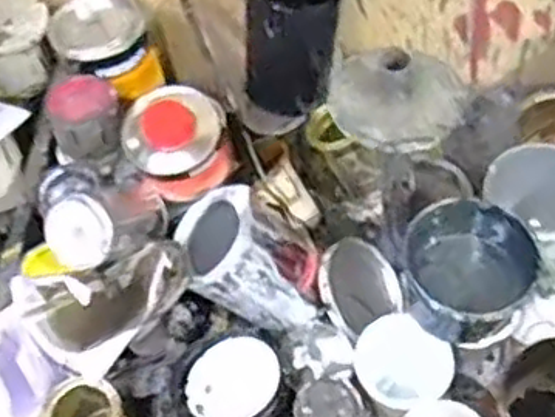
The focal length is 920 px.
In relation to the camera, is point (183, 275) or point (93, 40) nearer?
point (183, 275)

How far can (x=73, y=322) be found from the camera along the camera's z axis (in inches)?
34.56

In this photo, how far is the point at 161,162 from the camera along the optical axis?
946 mm

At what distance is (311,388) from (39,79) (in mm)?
505

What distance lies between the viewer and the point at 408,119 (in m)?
0.766

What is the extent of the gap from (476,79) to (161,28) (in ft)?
1.314

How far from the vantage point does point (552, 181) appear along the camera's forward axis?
946mm

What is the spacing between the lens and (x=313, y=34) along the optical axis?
3.175ft

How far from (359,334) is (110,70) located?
1.376 feet

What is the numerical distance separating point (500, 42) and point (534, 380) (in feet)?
1.435

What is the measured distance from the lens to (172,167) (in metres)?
0.944

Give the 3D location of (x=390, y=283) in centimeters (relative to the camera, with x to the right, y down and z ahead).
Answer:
(12.5, 8.3, 100.4)

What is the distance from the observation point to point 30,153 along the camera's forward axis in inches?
42.49

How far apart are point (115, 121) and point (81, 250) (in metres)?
0.173

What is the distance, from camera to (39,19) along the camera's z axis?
1068mm

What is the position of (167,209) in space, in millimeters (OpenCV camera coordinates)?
(-116, 1, 980)

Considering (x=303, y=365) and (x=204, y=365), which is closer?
(x=204, y=365)

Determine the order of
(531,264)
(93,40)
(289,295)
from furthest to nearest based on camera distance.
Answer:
(93,40) → (289,295) → (531,264)

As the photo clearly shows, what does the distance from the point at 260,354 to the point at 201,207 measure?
17.6cm

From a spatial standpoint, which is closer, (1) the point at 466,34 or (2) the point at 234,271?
(2) the point at 234,271

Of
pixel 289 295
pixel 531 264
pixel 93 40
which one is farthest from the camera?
pixel 93 40

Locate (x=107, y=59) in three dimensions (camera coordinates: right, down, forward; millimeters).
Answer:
(-194, -170, 1059)

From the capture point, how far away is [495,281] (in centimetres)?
85.0
